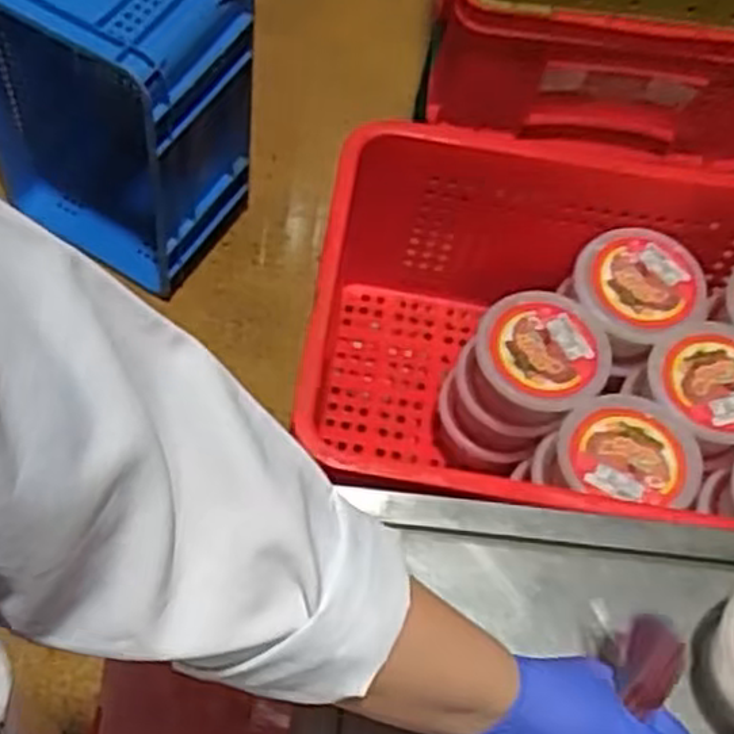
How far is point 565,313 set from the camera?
35.44 inches

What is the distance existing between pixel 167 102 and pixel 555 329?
0.687 meters

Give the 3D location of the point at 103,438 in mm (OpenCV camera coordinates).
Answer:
(-95, 26, 325)

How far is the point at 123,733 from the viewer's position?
64.0 cm

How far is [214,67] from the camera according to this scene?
140.8cm

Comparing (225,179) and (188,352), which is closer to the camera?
(188,352)

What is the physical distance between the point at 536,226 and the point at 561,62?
1.920ft

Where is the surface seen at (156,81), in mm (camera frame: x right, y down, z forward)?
(-282, -373, 1245)

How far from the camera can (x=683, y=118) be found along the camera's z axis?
1575 millimetres

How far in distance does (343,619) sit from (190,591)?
7.3cm

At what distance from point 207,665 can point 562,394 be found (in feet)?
1.665

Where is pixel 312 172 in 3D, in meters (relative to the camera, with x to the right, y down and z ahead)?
(-0.111, -0.360, 1.798)

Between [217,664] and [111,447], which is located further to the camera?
[217,664]

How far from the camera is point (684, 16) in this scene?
1378 millimetres

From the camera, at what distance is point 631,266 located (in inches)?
36.96

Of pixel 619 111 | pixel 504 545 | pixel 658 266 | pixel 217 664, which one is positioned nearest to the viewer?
pixel 217 664

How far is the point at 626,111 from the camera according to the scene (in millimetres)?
1559

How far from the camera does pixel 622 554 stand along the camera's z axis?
68.5cm

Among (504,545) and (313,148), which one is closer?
(504,545)

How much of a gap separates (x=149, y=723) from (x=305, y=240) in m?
1.233

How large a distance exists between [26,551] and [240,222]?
1.522 metres

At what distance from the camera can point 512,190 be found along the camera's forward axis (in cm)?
93.4

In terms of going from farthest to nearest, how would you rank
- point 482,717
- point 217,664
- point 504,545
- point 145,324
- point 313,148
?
point 313,148 → point 504,545 → point 482,717 → point 217,664 → point 145,324
